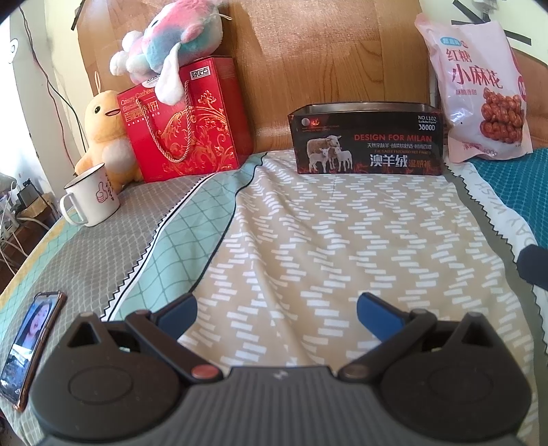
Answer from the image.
Estimate the camera's range to the spot at pixel (151,142). (Unit: centimeters)
~39.8 centimeters
Is the camera closer to the spot at pixel (288,38) than to the spot at pixel (374,213)? Write 1 for yes and 0 for no.
0
What's the depth to the spot at pixel (175,356) (centimeters)?
~6.3 centimeters
Let me check the distance from the spot at pixel (151,142) to the spot at pixel (288,38). (Unit: centimeters)
~30.8 centimeters
ok so the spot at pixel (149,338) and the spot at pixel (289,223), which one is further away from the camera in this shot
the spot at pixel (289,223)
